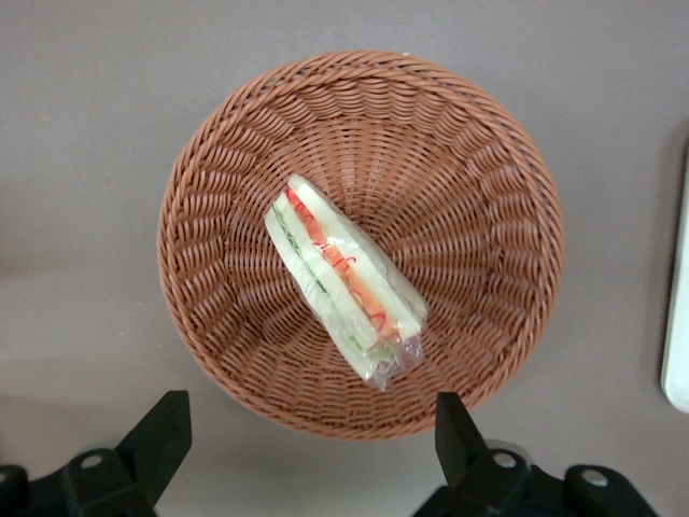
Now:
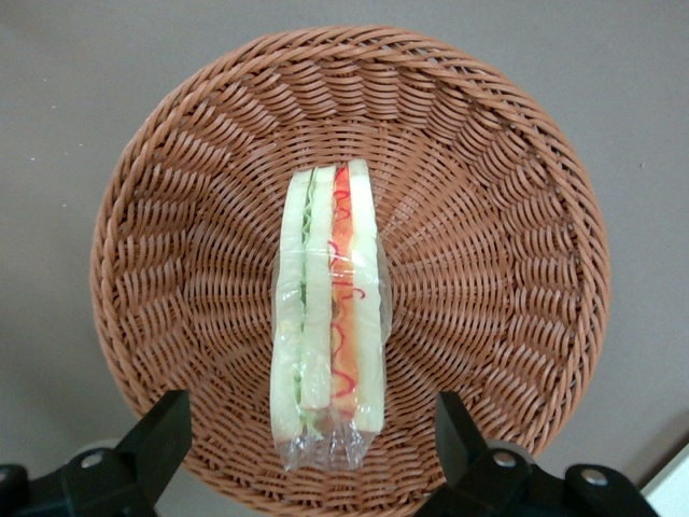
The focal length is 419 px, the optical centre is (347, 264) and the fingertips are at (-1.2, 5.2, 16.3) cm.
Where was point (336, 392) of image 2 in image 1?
[378, 328]
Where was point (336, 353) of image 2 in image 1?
[364, 306]
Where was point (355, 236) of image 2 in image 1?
[324, 227]
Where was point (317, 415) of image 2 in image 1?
[377, 349]
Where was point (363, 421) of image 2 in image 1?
[406, 332]
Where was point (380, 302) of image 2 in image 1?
[367, 254]
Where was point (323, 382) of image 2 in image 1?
[366, 328]
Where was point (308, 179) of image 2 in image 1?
[274, 213]
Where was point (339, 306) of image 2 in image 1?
[346, 277]
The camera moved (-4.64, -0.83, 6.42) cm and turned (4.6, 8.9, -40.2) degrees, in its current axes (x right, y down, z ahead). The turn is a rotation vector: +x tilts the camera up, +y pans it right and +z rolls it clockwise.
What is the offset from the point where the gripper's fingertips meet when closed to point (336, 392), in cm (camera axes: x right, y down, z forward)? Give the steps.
Match in image 1: (378, 328)
Lens distortion: small
With the camera's turn undone = (378, 328) rotated by (-4.6, -8.9, 40.2) degrees = (256, 344)
Disparity in x = 256 - 336 = -80 px
Pixels from centre = 256 - 347 = -91 px
Depth = (focal length × move right - pixels from centre × move ahead) / disparity = (419 × (-4.64) - (-91) × 6.42) / (-80) = (-1944.16 - (-584.22)) / (-80) = -1359.94 / (-80) = 17.0 cm
Right of the camera = (x - centre x) × depth / focal length = (336 - 347) × 17.0 / 419 = -0.4 cm
Down from the camera = (y - centre y) × depth / focal length = (392 - 264) × 17.0 / 419 = 5.2 cm
From the fingertips = (right, down, depth) - fingertips = (-0.4, 5.2, 17.0) - (-1.2, 5.2, 16.3) = (0.8, 0.0, 0.7) cm
Would the fingertips close on that exact spot? maybe
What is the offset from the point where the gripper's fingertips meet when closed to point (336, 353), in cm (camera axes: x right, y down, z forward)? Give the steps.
Match in image 1: (364, 306)
Lens distortion: small
With the camera's turn undone = (364, 306) rotated by (-4.6, -8.9, 40.2) degrees = (260, 317)
Disparity in x = 260 - 336 = -76 px
Pixels from centre = 260 - 347 = -87 px
Depth = (focal length × move right - pixels from centre × move ahead) / disparity = (419 × (-4.64) - (-87) × 6.42) / (-76) = (-1944.16 - (-558.54)) / (-76) = -1385.62 / (-76) = 18.2 cm
Right of the camera = (x - centre x) × depth / focal length = (336 - 347) × 18.2 / 419 = -0.5 cm
Down from the camera = (y - centre y) × depth / focal length = (353 - 264) × 18.2 / 419 = 3.9 cm
From the fingertips = (right, down, depth) - fingertips = (-0.5, 3.9, 18.2) - (-1.2, 5.2, 16.3) = (0.7, -1.3, 1.9) cm
Would the fingertips close on that exact spot? no
